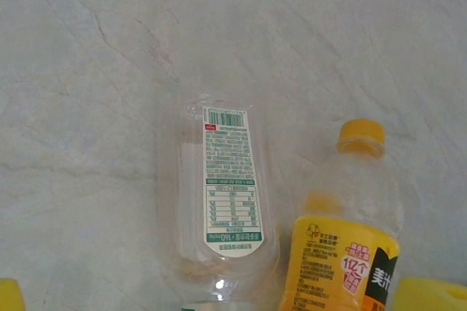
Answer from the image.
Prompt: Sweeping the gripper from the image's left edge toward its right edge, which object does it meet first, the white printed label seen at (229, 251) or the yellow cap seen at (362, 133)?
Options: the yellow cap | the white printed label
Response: the white printed label

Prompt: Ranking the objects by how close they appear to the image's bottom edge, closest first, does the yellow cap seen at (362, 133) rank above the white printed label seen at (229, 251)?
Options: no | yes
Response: no

